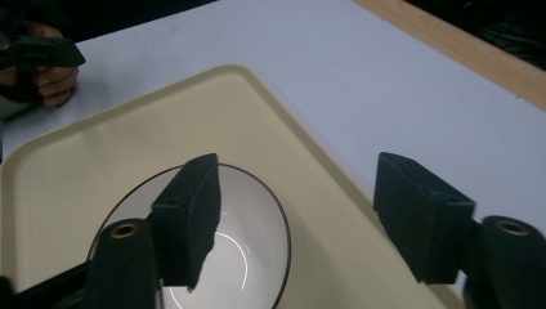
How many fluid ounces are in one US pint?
There are 16 US fluid ounces in one US pint.
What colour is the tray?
Cream or pale yellow.
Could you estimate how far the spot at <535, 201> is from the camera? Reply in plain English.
9.0 in, roughly.
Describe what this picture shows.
A white dish with a dark rim sits on a cream tray on a pale table, with dark gripper fingers in the foreground and a hand at the upper left.
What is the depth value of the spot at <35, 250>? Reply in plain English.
Roughly 8.8 in from the viewpoint.
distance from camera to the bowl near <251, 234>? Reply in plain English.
That's 8.3 in.
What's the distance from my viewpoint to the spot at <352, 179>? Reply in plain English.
Its depth is about 9.2 in.
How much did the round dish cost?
Can't tell from the photo.
